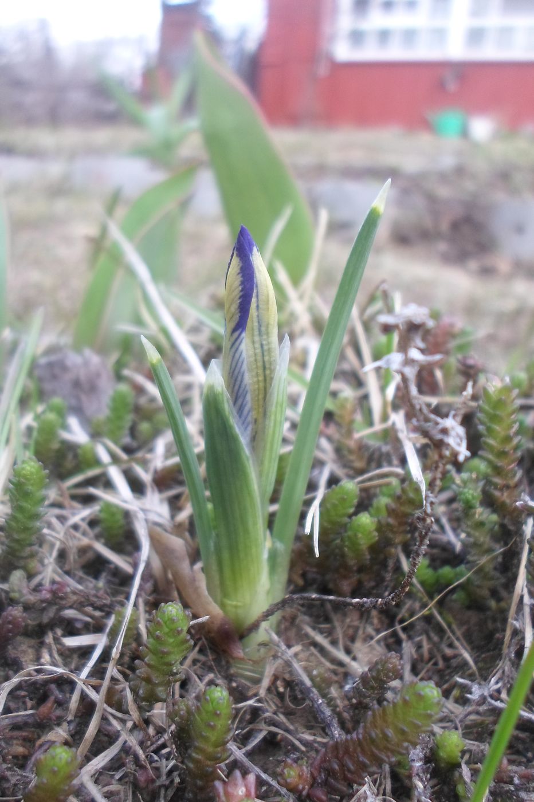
Q: The twig on ground at (308, 688) and the blurred green leaf at (248, 164): which of them is farther from the lens?
A: The blurred green leaf is deeper.
Q: The spot at (81, 381) and the spot at (59, 608): which of them is farther from the lens?
A: The spot at (81, 381) is deeper.
Q: Looking at this photo, what's the depth of the green moss-like plant at (501, 448)?
A: I'd say 0.209 meters.
Q: What's the 3D distance the twig on ground at (308, 688) to the green moss-like plant at (501, 448)?
A: Around 0.069 meters, point to point.
Q: Measure how far the blurred green leaf at (248, 164) and the pointed green leaf blade at (318, 399) are from each other.
A: Around 0.187 meters.
